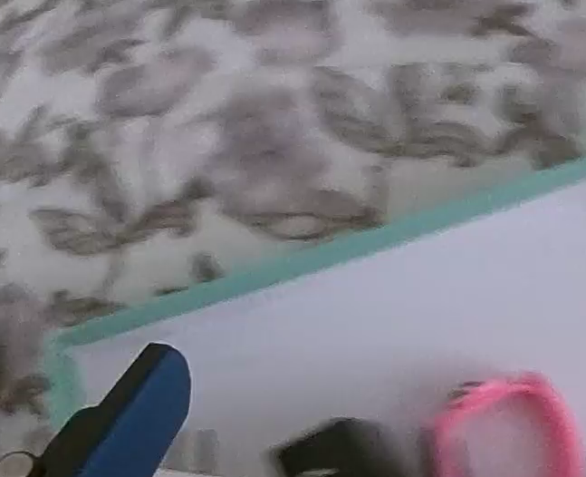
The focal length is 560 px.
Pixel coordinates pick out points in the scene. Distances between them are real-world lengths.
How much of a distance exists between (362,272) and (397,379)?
0.041m

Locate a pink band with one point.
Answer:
[506, 463]

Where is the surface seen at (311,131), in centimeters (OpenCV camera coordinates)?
(0.7, -4.6, 24.0)

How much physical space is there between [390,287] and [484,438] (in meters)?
0.065

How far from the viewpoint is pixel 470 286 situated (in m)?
0.196

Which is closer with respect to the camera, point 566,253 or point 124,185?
point 566,253

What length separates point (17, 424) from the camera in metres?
0.227

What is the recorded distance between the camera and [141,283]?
23.5cm

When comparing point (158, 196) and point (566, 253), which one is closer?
point (566, 253)

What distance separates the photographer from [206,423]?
0.203 metres

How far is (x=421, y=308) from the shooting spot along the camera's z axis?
198 mm

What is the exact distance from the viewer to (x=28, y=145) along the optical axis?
0.932 ft

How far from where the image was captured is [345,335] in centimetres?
20.2

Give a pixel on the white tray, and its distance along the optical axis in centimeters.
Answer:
(407, 228), 18.8 centimeters

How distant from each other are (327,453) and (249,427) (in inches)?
2.48

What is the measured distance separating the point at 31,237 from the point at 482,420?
0.728ft

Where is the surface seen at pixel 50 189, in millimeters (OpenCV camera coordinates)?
(-126, -22, 267)

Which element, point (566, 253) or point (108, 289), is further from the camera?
point (108, 289)

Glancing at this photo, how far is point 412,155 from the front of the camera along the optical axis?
0.227 meters
